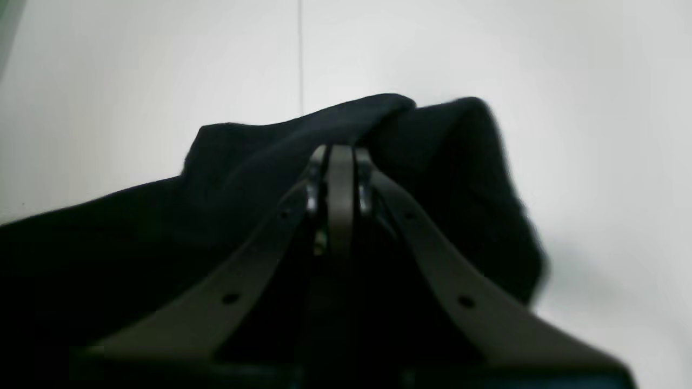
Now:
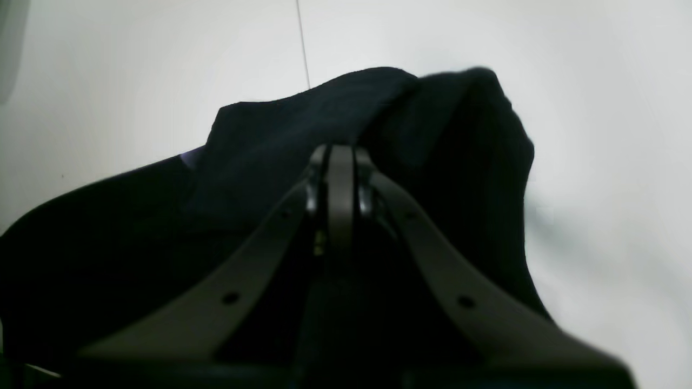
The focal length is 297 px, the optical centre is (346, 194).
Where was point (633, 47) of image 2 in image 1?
[656, 157]
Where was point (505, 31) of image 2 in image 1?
[519, 120]
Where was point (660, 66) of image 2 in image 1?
[684, 182]
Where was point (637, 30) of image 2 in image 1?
[659, 140]
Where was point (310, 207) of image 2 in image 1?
on the gripper
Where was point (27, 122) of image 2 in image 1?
out of view
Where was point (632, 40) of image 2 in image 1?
[654, 150]
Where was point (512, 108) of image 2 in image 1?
[524, 206]
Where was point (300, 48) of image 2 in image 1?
[298, 104]
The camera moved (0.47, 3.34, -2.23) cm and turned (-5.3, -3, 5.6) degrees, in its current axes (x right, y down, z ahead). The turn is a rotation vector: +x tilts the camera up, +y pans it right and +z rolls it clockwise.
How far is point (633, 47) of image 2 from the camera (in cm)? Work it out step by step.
In image 1: (656, 157)
Lens distortion: small
Without the rotation = (656, 157) rotated by (5.3, 3, -5.6) degrees = (691, 92)
Disparity in x = 691 - 633 = 58 px
Pixels from centre = 691 - 346 = 345 px
Depth = (focal length × move right - pixels from centre × move ahead) / disparity = (297 × 0.47 - 345 × (-2.23)) / 58 = (139.59 - (-769.35)) / 58 = 908.94 / 58 = 15.7 cm
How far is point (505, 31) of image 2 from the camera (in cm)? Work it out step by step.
In image 1: (519, 120)
Lens distortion: small
Without the rotation = (519, 120) rotated by (5.3, 3, -5.6) degrees = (536, 68)
Disparity in y = 68 - 31 = 37 px
Pixels from centre = 68 - 194 = -126 px
Depth = (focal length × move down - pixels from centre × move ahead) / disparity = (297 × 3.34 - (-126) × (-2.23)) / 37 = (991.98 - 280.98) / 37 = 711 / 37 = 19.2 cm
